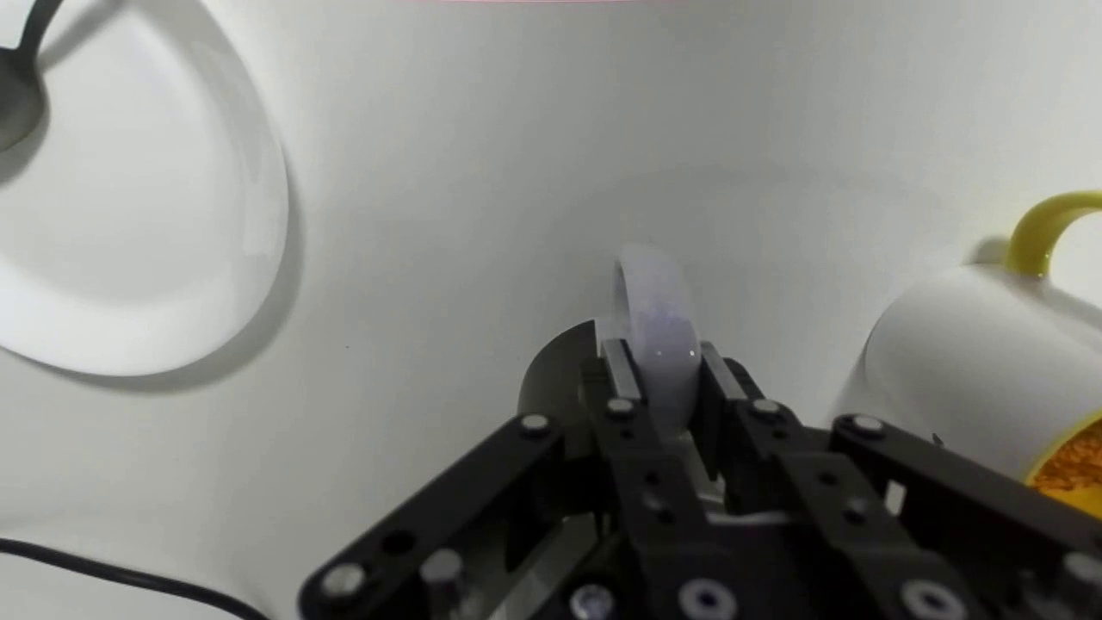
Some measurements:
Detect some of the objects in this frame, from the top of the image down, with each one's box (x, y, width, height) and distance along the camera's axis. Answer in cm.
- white plate: [0, 0, 288, 375], 24.9 cm
- white and yellow mug: [865, 191, 237, 327], 18.8 cm

